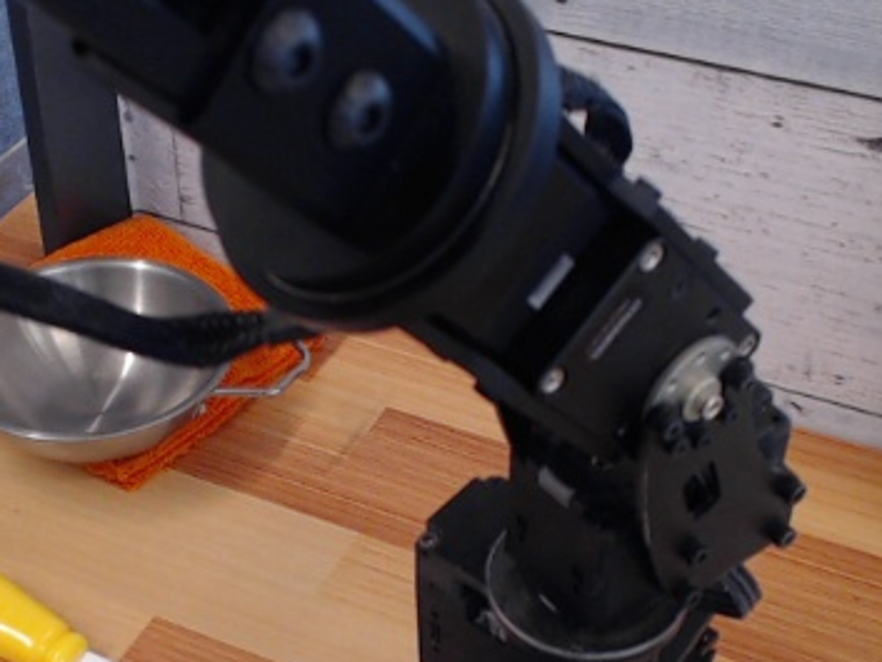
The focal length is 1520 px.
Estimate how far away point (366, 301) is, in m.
0.18
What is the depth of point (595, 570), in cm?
27.4
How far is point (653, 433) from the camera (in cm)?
23.8
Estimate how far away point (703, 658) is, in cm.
35.7
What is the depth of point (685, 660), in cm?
35.7
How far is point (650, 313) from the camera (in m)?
0.22
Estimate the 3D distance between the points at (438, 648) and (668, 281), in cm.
12.8
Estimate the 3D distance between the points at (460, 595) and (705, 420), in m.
0.08
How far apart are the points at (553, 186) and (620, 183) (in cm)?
1.2
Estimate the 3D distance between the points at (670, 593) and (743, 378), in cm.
4.8
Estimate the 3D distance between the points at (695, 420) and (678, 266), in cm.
3.1
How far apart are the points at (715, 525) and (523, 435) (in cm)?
3.8
